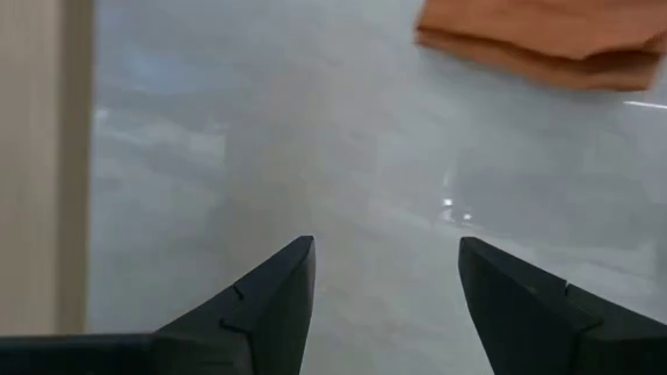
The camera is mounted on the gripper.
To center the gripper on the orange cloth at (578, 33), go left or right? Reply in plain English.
Pretty sure it's right.

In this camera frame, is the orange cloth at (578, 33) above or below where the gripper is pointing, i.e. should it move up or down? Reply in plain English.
I'd say up.

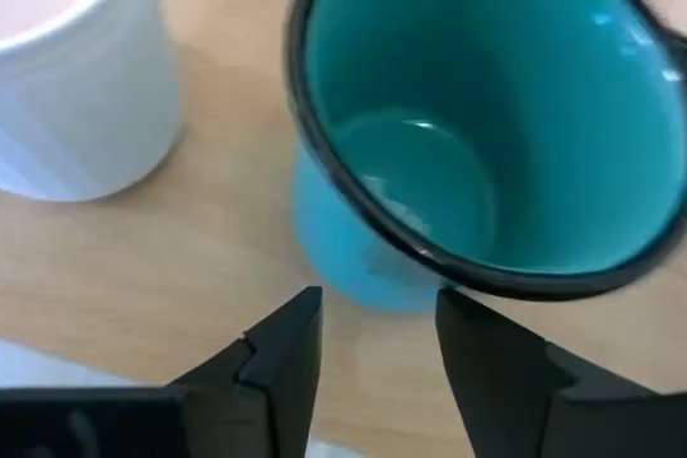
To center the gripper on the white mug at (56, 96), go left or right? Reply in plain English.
Pretty sure it's left.

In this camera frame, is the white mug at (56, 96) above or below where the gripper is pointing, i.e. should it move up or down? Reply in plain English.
I'd say up.

